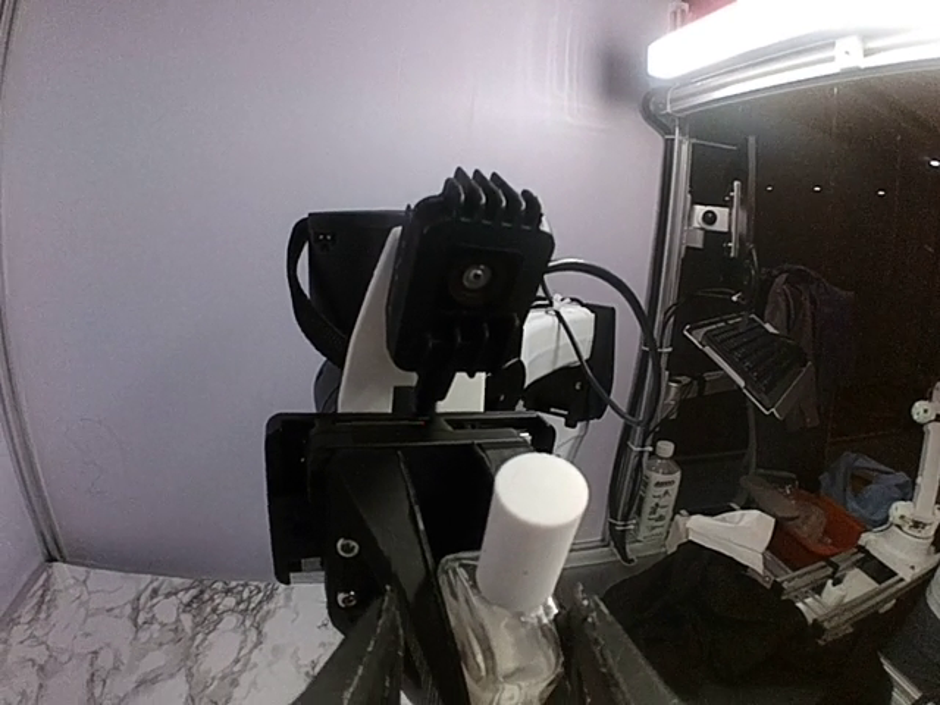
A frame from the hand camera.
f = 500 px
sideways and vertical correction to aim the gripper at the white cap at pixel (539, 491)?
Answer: 0.9 centimeters right / 3.4 centimeters up.
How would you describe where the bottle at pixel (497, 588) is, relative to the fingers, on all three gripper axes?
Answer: 0.2 centimeters right / 1.3 centimeters up / 0.2 centimeters back.
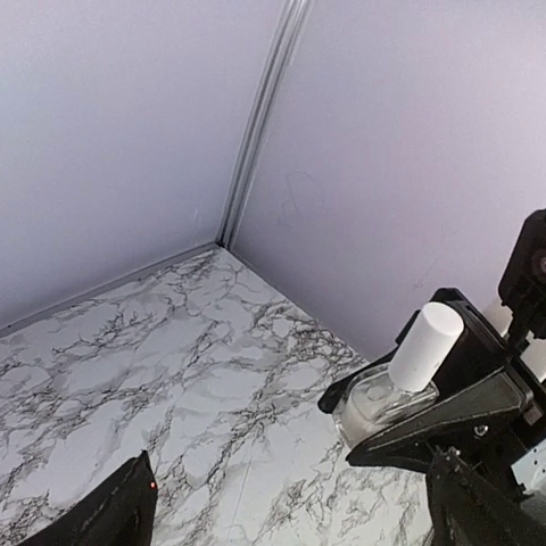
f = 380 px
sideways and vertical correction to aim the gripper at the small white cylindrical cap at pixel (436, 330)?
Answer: 4.5 centimeters right / 2.5 centimeters up.
